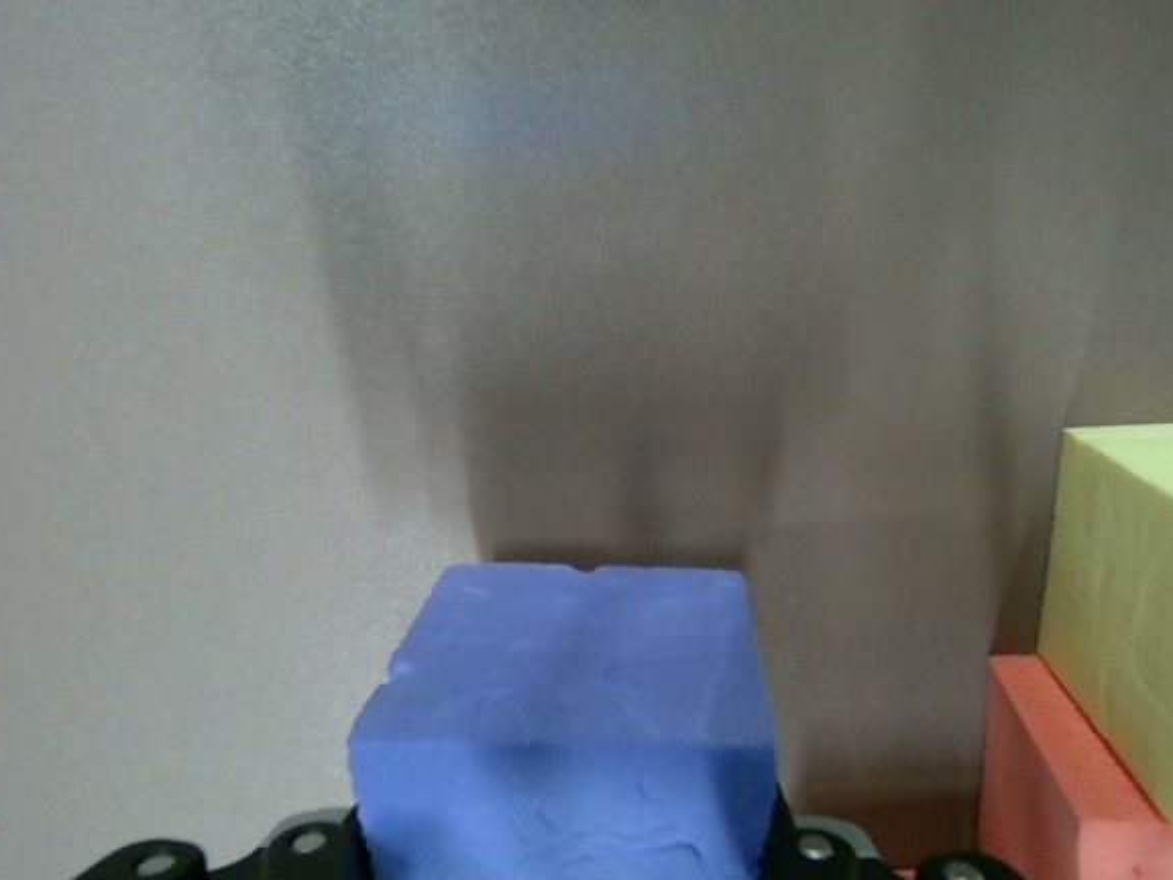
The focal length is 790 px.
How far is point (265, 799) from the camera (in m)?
0.21
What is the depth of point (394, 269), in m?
0.16
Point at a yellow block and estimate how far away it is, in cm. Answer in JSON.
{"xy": [1159, 632], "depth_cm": 14.6}
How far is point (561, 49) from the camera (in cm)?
15.2
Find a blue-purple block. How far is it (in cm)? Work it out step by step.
Pixel: (567, 752)
Edges: (353, 771), (774, 771)
Apparent size = 774 − 353 = 421 px
Real size ≈ 5.9 cm
Depth = focal length × real size ÷ apparent size = 790 × 5.9 ÷ 421 = 11.1 cm
